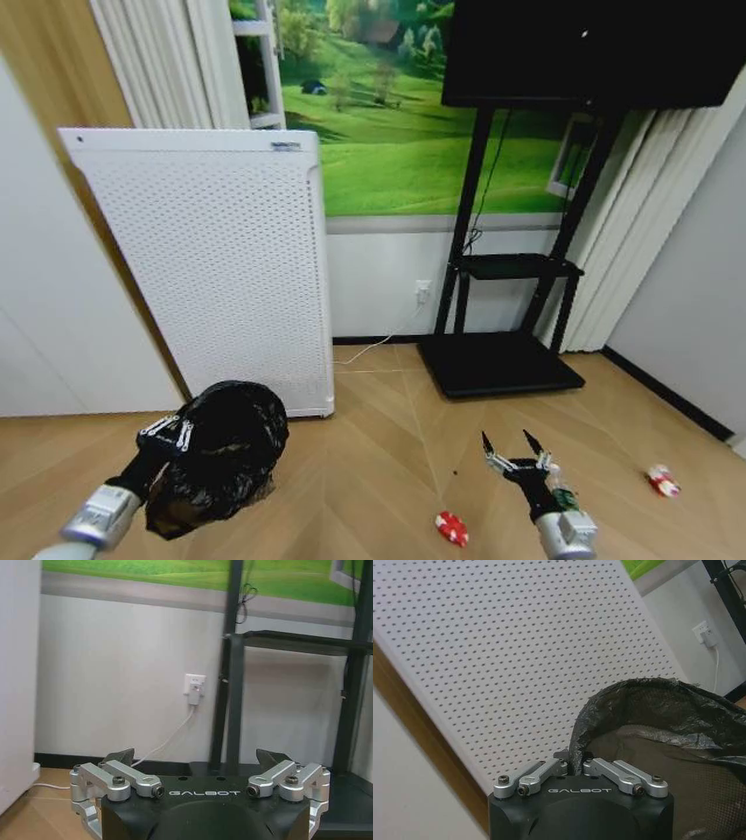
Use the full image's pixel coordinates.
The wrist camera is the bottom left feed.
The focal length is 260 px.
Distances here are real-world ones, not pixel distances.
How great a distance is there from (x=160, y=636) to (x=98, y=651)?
0.25 meters

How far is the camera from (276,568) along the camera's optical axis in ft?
3.34

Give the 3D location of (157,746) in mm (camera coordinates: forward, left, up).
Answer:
(1072, 117, -192)

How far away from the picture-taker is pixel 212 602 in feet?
3.33

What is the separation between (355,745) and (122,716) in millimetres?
987

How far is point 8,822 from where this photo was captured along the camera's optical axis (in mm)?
687

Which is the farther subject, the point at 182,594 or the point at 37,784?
the point at 182,594

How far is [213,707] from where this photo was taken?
42.16 inches

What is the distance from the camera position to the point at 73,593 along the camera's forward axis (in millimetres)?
963

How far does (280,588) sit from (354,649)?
0.38 meters

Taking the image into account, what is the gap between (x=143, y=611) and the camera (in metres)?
0.99

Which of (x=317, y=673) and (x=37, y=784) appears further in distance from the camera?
(x=317, y=673)

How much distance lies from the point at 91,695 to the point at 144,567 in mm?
537

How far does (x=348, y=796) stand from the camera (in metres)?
0.86

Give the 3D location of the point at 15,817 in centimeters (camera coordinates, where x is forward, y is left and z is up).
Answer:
(71.1, 47.3, -32.6)

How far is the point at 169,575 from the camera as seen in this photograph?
38.80 inches

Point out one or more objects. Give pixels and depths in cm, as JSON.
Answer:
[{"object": "wall socket", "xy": [195, 686], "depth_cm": 102.1}]

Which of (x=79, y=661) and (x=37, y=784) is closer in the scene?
(x=37, y=784)
